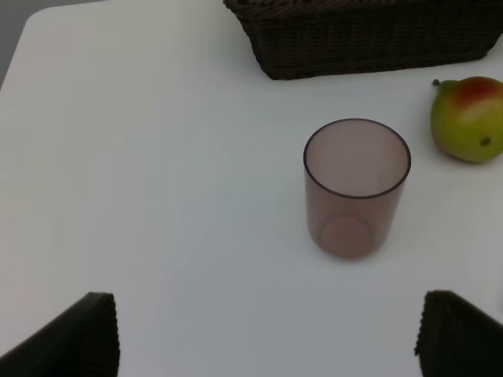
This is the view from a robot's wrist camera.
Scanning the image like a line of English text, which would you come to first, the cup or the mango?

the cup

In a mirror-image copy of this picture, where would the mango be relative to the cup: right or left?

left

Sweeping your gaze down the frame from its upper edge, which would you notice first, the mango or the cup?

the mango

